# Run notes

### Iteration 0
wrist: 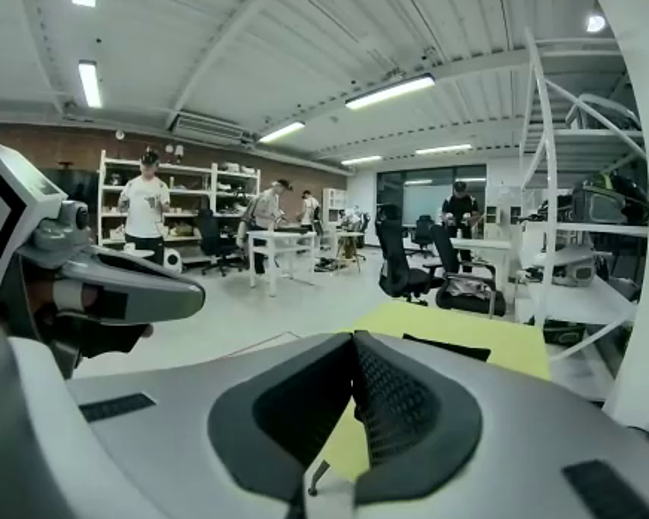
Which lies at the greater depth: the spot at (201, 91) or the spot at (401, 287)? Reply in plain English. The spot at (201, 91).
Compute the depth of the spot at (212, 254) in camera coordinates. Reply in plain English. 3.87m or so.
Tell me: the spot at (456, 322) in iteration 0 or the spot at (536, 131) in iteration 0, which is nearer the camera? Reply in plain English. Going with the spot at (456, 322) in iteration 0.

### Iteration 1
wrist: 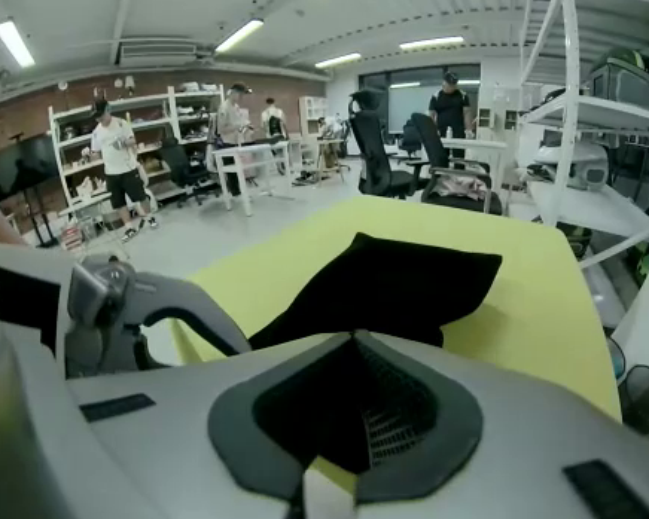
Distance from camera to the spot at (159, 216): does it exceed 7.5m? no

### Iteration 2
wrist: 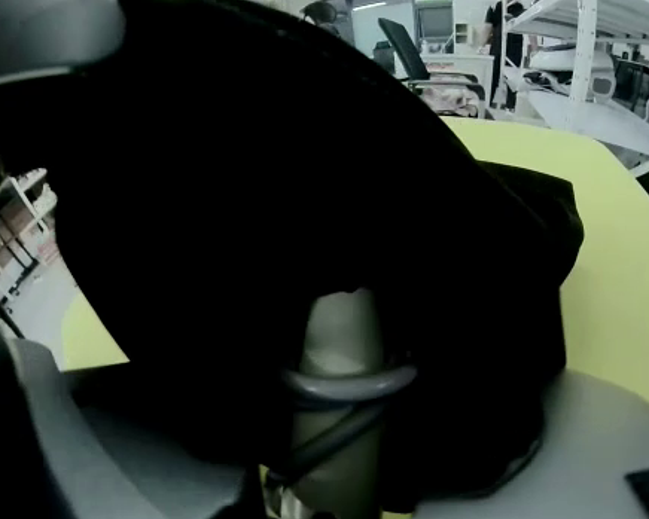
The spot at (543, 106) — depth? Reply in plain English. Roughly 0.47m from the viewpoint.
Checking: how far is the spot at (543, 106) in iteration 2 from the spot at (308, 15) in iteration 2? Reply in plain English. roughly 1.31m
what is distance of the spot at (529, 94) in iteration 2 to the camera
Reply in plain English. Roughly 0.58m from the viewpoint.
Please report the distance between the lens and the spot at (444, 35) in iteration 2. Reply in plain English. 2.85m.
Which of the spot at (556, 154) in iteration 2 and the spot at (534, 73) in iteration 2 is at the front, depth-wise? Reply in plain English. The spot at (556, 154) in iteration 2 is nearer the lens.
